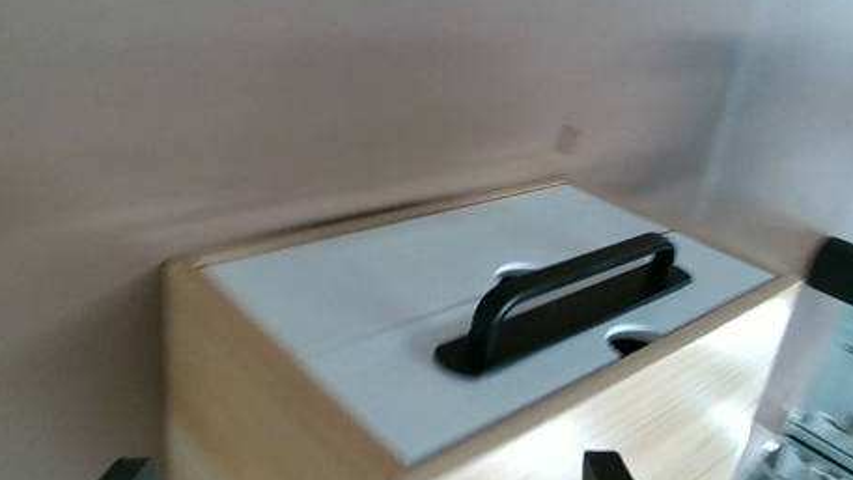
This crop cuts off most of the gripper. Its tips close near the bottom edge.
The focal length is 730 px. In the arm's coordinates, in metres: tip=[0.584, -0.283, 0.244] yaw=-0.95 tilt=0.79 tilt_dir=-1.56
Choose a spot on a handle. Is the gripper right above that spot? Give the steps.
Handle: pixel (572, 312)
Spot straight below the gripper: (49, 134)
Gap right in the picture ≈ 0.190 m
Gap up in the picture ≈ -0.108 m
Picture right, in the arm's axes = (cos(yaw), sin(yaw)) = (cos(-0.95), sin(-0.95)) = (0.582, -0.813)
Picture up, in the arm's axes = (-sin(yaw), cos(yaw)) = (0.813, 0.582)
Move = gap right × picture right + gap up × picture up = 0.190 × (0.582, -0.813) + (-0.108) × (0.813, 0.582) = (0.023, -0.217) m
Target = tip + move = (0.584, -0.283) + (0.023, -0.217) = (0.607, -0.500) m
Distance to move = √(0.023² + (-0.217)²) = 0.218 m
Lined up (within 0.02 m)? 0.218 ≥ 0.02, so no
